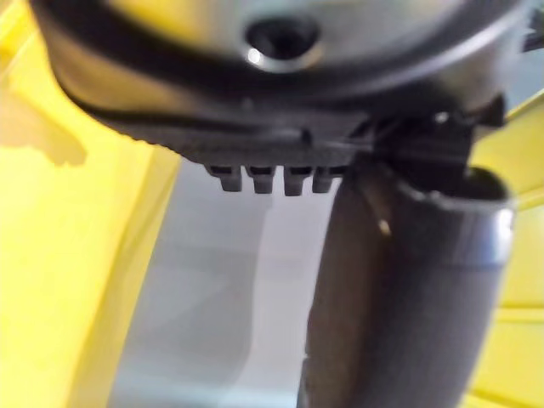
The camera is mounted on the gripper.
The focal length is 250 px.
Camera distance of the spot at pixel x=114, y=114, in inches? Digits only.
1.9
Give me the range from the camera to the spot at pixel x=320, y=307. Give it in inches. Digits only.
2.6
The spot at pixel x=114, y=114 is how far from the spot at pixel x=228, y=149, in inches? Digits only.
0.9
